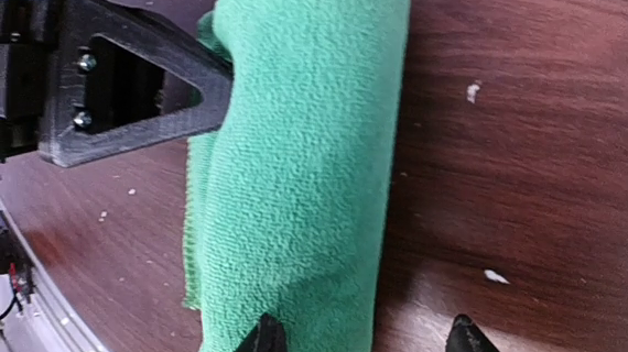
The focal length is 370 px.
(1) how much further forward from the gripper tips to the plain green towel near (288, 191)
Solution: 2.1 cm.
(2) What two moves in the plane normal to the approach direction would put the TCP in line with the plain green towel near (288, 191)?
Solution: Left: 2.0 cm, up: 3.4 cm.
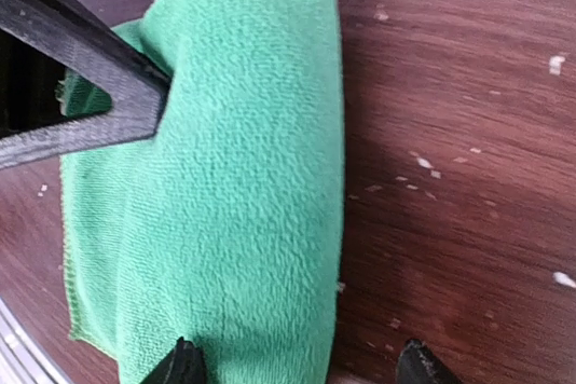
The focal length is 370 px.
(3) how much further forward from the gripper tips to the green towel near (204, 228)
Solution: 1.4 cm.
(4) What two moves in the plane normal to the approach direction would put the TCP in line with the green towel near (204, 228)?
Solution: Left: 2.4 cm, up: 3.6 cm.
